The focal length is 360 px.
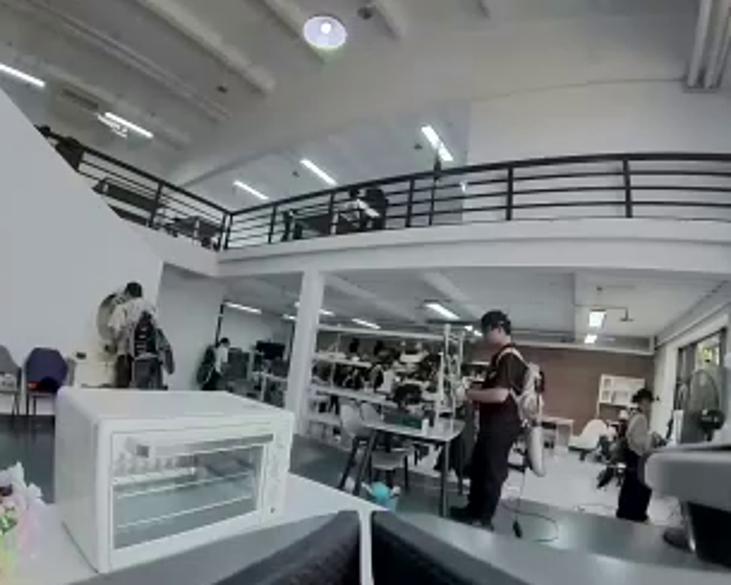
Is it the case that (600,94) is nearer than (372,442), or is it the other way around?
(372,442)

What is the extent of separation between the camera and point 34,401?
8.654 feet

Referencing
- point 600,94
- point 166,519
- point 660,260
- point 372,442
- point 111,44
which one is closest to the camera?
point 166,519

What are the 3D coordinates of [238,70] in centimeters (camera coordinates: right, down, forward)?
(-215.6, -390.0, 570.2)

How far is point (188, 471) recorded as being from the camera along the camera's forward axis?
21.21 inches

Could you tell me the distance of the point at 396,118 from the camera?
209.53 inches

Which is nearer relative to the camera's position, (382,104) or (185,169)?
(382,104)

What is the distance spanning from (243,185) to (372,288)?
4.435m

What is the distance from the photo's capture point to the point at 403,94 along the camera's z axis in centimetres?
518.6

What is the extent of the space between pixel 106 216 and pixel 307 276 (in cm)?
257.9

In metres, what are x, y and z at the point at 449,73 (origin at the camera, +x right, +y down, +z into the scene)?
(1.189, -3.162, 4.816)

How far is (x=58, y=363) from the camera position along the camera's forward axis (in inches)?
112.51

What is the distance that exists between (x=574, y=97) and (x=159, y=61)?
6507 millimetres

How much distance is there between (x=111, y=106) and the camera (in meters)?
6.061

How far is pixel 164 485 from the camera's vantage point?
0.492m

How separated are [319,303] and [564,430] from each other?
5.731 meters

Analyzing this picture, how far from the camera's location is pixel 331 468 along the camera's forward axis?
11.678 feet

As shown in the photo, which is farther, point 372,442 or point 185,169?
point 185,169

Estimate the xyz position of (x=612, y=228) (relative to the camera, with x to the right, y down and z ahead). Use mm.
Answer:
(2343, -657, 3095)

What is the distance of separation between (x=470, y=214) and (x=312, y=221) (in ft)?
8.223

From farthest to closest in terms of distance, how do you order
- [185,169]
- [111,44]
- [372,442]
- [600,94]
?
[185,169] → [111,44] → [600,94] → [372,442]

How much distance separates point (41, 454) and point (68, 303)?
1608 mm

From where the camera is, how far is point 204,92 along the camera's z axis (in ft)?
20.504
